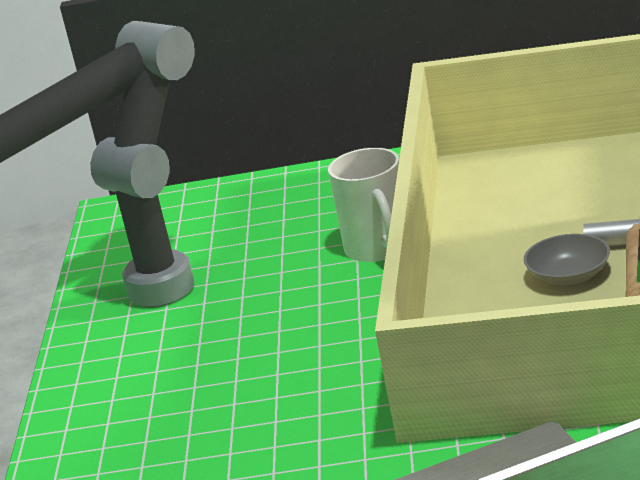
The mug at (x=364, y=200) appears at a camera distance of 188 centimetres.
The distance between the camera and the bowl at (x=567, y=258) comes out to 183 centimetres.
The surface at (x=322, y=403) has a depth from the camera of 169 centimetres.
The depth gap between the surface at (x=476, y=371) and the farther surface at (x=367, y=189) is 32 centimetres.
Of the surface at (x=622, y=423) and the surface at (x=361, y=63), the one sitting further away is the surface at (x=361, y=63).
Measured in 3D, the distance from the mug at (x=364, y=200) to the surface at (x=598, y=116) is 35 centimetres.
